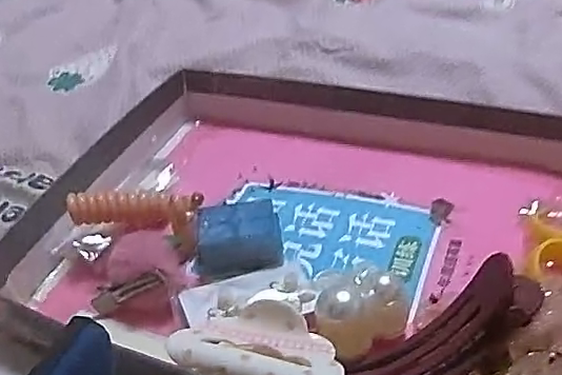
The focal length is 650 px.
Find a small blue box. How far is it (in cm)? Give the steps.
Position in the image: (238, 238)
Endpoints: (194, 246), (282, 227)
Size in pixels = √((282 - 194)² + (246 - 227)²) = 90 px
Real size ≈ 4.6 cm
Depth = focal length · real size / size in pixels = 650 · 4.6 / 90 = 33.2 cm
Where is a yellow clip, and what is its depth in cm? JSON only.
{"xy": [559, 241], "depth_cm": 31.9}
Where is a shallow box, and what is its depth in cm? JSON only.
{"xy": [401, 101], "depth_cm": 41.4}
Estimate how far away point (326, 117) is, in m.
0.431
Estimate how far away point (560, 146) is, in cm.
39.2
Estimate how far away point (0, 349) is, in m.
0.282
